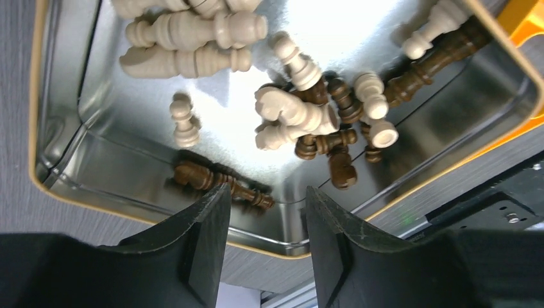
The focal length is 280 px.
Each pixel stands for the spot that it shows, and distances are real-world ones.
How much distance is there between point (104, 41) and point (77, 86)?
0.122 feet

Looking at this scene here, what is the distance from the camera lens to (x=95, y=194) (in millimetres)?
161

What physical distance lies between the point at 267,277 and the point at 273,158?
0.246 meters

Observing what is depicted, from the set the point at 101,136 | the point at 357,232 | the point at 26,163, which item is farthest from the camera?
the point at 26,163

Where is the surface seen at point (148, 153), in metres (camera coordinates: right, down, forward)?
(-0.089, -0.001, 0.200)

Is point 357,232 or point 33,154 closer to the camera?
point 357,232

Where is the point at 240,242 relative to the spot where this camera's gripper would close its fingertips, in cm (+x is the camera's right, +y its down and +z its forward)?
(-1.9, 4.4, 4.9)

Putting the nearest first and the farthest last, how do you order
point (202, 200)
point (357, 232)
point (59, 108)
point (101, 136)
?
point (357, 232) < point (202, 200) < point (59, 108) < point (101, 136)

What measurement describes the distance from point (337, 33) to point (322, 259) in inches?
4.42

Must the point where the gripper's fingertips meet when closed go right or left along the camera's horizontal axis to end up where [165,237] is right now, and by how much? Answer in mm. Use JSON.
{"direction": "left", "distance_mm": 26}

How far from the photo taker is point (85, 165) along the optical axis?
0.548 feet

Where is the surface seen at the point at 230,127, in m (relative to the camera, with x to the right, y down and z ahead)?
(-0.028, -0.019, 0.188)

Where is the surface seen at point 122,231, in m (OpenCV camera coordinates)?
(-0.155, 0.080, 0.287)

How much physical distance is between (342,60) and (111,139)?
159mm

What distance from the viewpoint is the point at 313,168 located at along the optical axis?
21.9cm

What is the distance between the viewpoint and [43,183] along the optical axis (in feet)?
0.469

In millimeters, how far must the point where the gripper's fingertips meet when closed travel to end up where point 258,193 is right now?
75

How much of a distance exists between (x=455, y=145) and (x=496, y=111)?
24 millimetres

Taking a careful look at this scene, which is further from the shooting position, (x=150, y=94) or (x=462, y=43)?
(x=150, y=94)

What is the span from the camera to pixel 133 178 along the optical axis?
7.22 inches

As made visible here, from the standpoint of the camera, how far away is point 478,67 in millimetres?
148

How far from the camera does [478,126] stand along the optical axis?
14.0cm

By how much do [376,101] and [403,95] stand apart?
0.020 meters

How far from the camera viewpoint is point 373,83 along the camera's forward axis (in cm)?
15.6

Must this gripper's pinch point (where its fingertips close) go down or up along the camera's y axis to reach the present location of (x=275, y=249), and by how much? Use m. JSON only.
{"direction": "down", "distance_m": 0.053}

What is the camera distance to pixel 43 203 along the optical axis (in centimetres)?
24.7

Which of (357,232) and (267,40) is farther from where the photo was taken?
(267,40)
